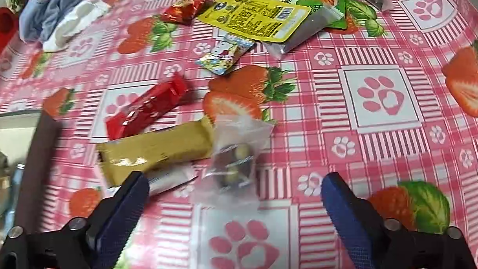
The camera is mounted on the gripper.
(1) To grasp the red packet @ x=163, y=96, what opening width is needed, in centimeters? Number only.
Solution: 2.6
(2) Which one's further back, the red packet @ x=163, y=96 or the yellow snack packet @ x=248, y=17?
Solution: yellow snack packet
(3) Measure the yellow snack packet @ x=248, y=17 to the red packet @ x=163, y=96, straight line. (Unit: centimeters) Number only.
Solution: 13.6
